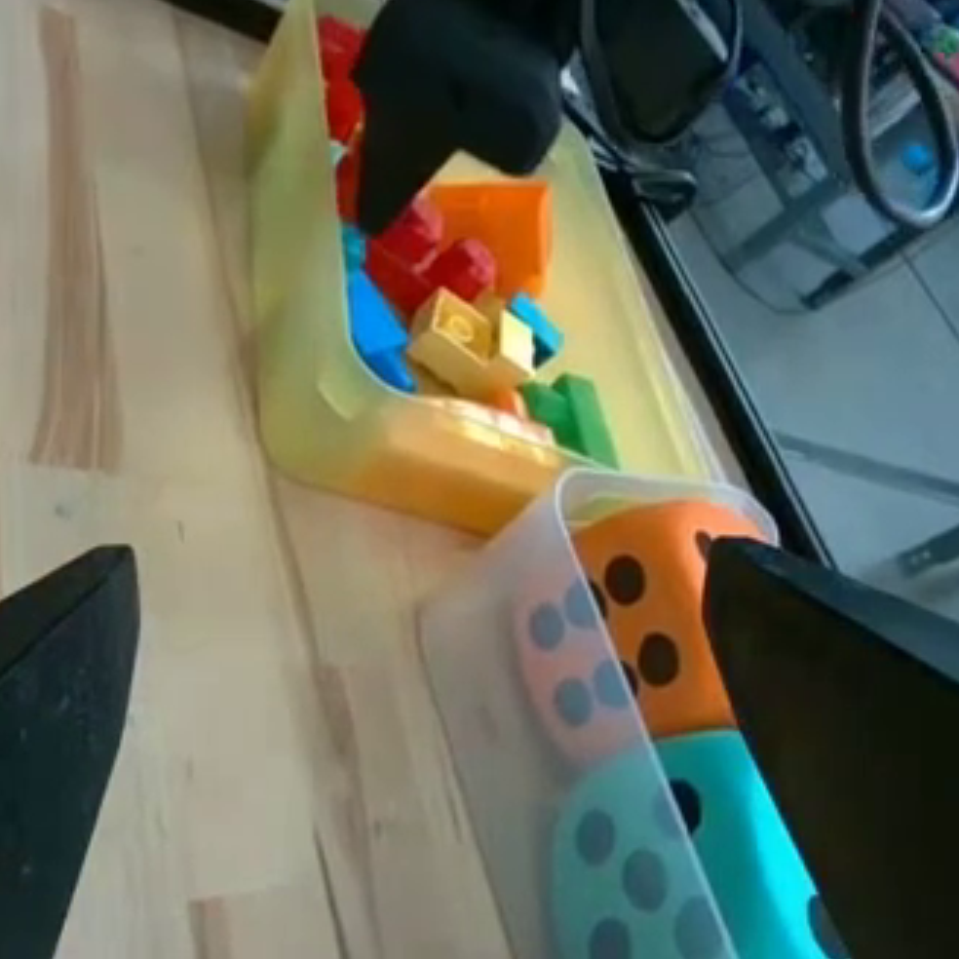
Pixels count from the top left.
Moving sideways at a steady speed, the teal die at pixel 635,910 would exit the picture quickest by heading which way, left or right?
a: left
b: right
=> b: right
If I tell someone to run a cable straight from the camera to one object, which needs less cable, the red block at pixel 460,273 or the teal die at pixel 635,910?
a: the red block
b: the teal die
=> b: the teal die
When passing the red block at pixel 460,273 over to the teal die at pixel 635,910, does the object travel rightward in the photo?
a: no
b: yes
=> b: yes
